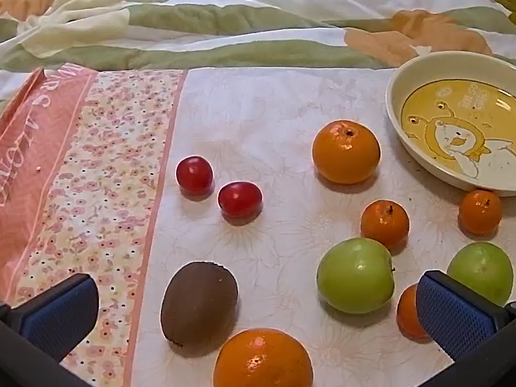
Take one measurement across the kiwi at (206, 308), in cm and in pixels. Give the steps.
Real size ≈ 5.3 cm
Edge pixels: (162, 303), (238, 312)
Size in the image = √((238 − 162)² + (312 − 303)²) = 77 px
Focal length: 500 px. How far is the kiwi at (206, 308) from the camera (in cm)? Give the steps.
Distance = focal length × real size ÷ size in the image = 500 × 5.3 ÷ 77 = 34.4 cm
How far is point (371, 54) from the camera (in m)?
0.844
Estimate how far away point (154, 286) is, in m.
0.362
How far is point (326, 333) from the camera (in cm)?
33.3
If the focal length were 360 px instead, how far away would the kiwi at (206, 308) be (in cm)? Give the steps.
Distance = focal length × real size ÷ size in the image = 360 × 5.3 ÷ 77 = 24.8 cm
